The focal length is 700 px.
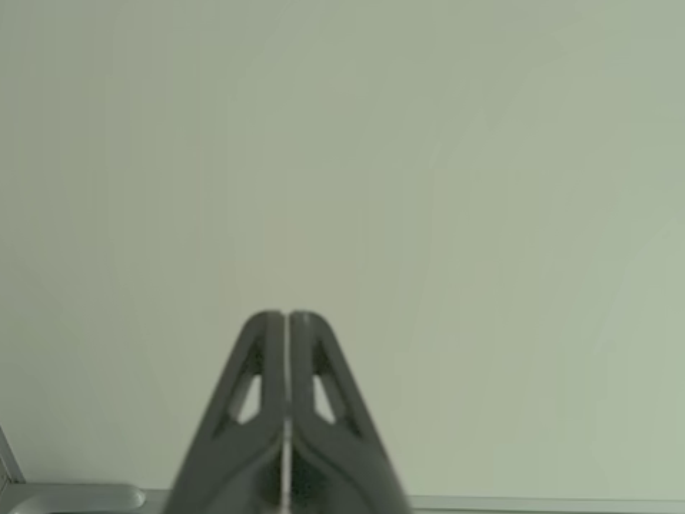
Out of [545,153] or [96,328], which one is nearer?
[545,153]

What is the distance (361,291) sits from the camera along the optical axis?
67.9cm

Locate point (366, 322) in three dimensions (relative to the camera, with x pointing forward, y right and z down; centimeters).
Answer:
(70.2, 2.5, 6.6)

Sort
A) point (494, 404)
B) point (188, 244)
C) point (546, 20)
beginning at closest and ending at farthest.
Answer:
point (546, 20), point (188, 244), point (494, 404)

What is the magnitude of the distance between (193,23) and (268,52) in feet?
0.203

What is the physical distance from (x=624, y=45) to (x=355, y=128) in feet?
0.683

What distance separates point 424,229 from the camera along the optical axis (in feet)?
2.105

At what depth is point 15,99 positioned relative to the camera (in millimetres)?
572

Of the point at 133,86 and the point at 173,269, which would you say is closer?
the point at 133,86

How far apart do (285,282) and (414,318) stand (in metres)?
0.133

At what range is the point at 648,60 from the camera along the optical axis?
0.552 metres

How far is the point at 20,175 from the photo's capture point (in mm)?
611

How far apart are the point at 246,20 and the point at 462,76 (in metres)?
0.174

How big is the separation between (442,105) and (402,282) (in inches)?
6.96

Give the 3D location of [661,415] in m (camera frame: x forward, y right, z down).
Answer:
(0.759, 0.335, 0.168)

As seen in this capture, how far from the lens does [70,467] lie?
82.6 centimetres

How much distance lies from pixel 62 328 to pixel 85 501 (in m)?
0.292

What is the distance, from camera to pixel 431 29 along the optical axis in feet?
1.781

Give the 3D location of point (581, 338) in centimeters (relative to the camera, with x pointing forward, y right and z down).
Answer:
(70.3, 23.3, 8.0)

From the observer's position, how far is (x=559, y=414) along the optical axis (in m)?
0.763

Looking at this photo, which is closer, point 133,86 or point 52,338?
point 133,86

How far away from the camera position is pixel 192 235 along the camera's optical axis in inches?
25.42

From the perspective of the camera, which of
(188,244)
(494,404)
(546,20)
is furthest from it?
(494,404)
